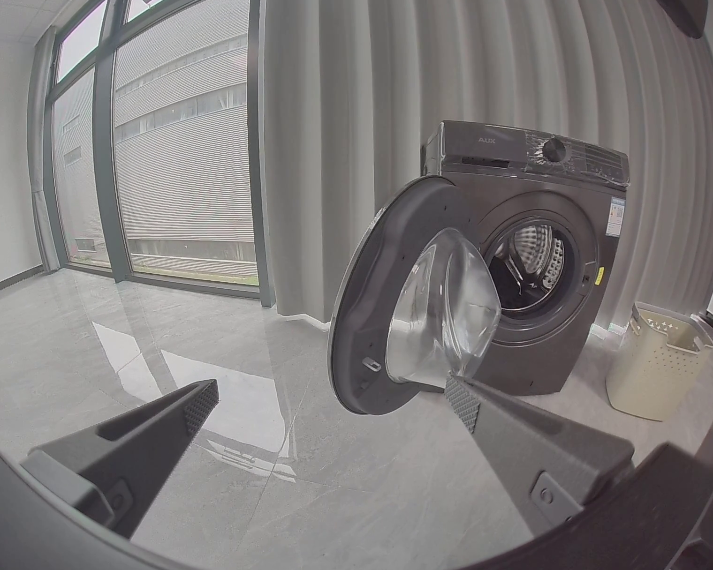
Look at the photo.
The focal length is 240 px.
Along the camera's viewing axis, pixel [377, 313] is 0.305 m out.
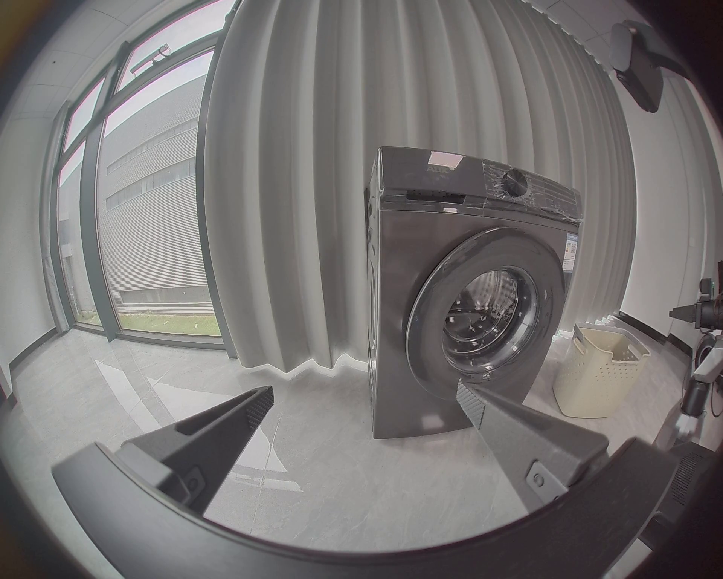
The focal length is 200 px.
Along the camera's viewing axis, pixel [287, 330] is 0.842 m out.
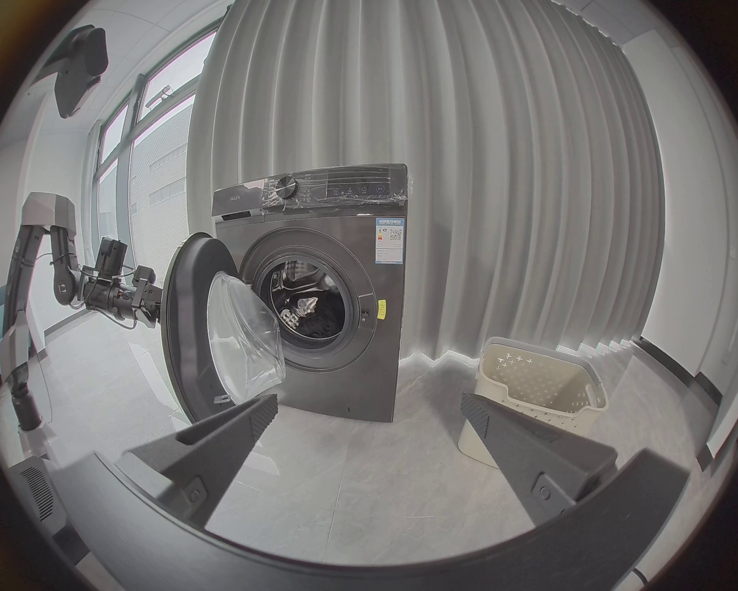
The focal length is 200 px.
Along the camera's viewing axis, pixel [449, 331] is 1.015 m out.
